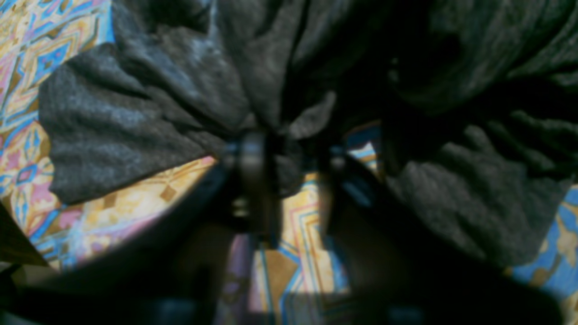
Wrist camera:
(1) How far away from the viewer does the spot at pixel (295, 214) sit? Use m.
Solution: 0.129 metres
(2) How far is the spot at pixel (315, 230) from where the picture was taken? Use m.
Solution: 0.125 metres
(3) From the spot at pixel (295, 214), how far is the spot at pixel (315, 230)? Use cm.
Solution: 1.3 centimetres
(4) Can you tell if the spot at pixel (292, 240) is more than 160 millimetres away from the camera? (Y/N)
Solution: N
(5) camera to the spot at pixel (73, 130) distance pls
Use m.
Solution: 0.137 metres
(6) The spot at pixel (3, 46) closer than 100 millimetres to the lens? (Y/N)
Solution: N
